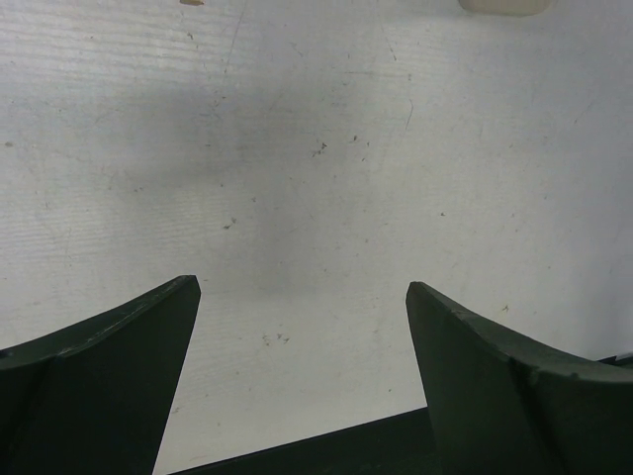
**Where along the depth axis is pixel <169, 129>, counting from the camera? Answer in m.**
Depth: 0.228 m.

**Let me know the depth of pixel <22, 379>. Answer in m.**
Estimated at 0.061 m.

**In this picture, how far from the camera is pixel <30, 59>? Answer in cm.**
Close to 19.5 cm.

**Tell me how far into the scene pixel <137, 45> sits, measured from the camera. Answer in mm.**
Roughly 208 mm from the viewpoint.

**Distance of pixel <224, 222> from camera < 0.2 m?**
no

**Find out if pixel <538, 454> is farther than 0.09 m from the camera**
no

